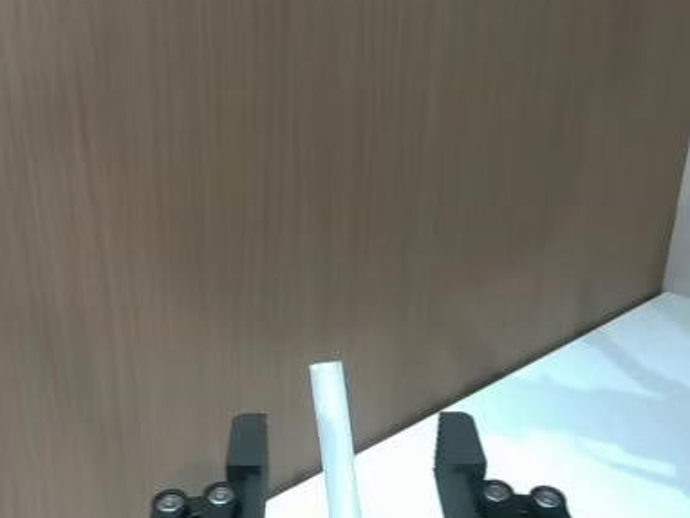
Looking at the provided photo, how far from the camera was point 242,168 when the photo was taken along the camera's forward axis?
0.371 metres

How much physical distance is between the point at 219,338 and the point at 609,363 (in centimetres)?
40.4

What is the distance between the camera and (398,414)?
523 mm

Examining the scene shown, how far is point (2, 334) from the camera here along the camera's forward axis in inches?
11.90

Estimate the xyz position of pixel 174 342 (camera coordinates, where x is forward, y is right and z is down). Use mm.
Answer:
(366, -89, 43)

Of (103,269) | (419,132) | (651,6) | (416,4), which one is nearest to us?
(103,269)

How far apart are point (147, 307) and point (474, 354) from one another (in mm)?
309

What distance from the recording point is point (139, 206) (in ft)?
1.097

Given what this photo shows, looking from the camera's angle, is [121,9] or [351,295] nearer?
[121,9]

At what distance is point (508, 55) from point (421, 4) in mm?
102

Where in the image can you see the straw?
[331,408]

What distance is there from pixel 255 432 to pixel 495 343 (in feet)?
1.471

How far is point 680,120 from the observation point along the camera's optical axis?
74.0 cm

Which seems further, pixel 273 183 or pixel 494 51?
pixel 494 51

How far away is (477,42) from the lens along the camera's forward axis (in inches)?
18.89

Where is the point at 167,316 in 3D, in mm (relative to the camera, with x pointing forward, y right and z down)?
(360, -91, 30)

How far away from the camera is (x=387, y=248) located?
18.42 inches

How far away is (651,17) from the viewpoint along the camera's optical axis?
0.639 m
